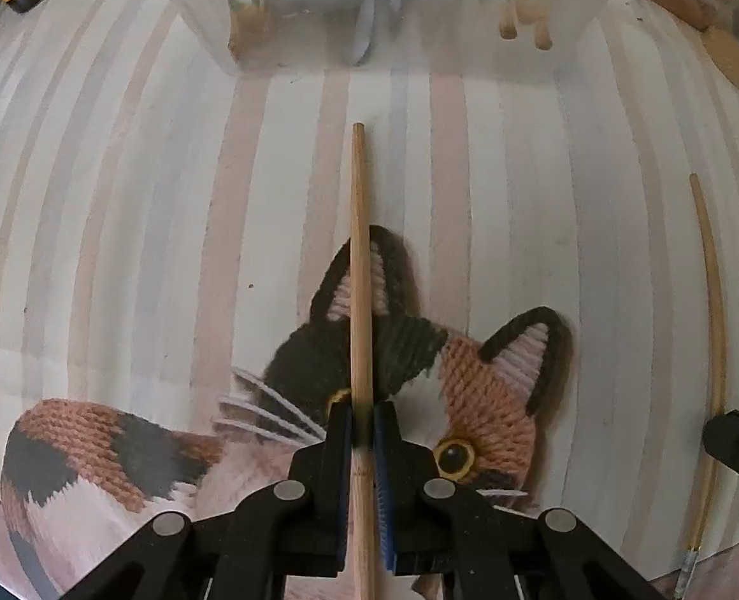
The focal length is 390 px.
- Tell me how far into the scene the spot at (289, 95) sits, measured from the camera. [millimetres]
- 140 mm
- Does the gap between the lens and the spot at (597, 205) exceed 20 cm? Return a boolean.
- false
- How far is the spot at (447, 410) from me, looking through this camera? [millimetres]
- 124 mm
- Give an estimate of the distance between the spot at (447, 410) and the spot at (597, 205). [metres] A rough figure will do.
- 0.10 m
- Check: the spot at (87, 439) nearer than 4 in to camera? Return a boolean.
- false
